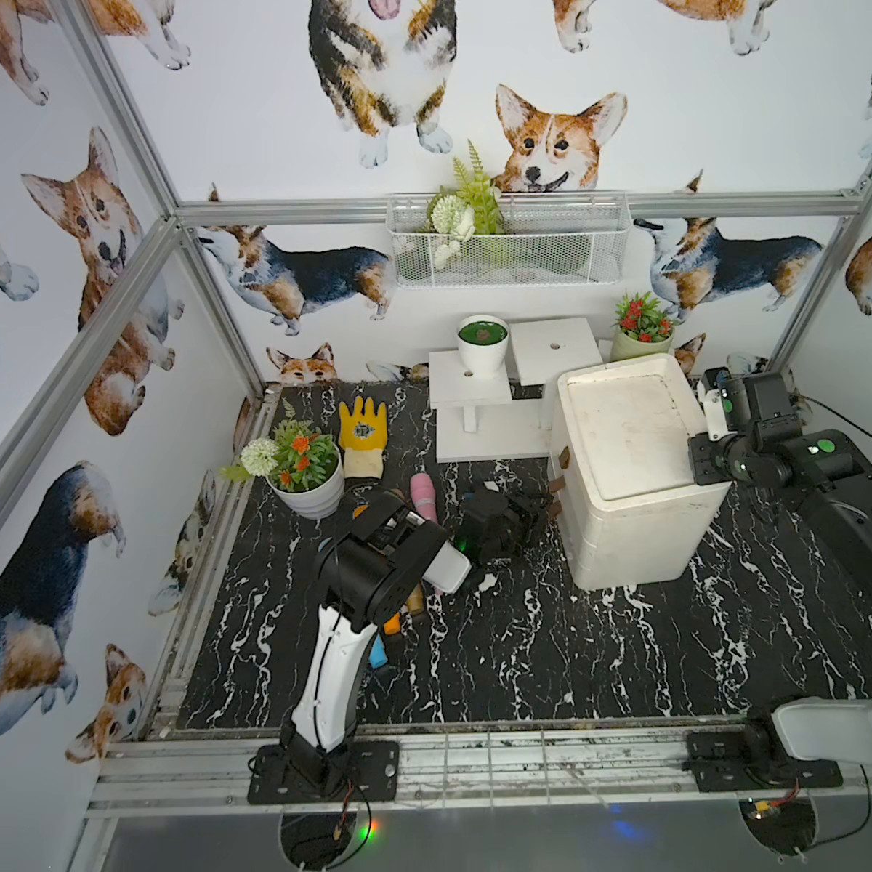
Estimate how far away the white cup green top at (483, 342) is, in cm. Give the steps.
Real span ≈ 11.6 cm
Opposite edges: (483, 312), (483, 373)
Apparent span = 373 - 312 = 61 px
Focal length ≈ 540 px
Depth = focal length × real span / apparent span = 540 × 11.6 / 61 = 102.7 cm
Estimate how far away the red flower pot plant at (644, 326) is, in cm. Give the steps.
Real span ≈ 10.7 cm
Opposite edges: (613, 326), (675, 326)
Apparent span = 675 - 613 = 62 px
Depth = focal length × real span / apparent span = 540 × 10.7 / 62 = 93.2 cm
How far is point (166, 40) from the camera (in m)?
0.763
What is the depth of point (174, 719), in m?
0.813
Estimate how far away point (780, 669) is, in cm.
84.4
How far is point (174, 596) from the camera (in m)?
0.949
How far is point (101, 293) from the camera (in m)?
0.773
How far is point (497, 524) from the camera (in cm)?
81.8
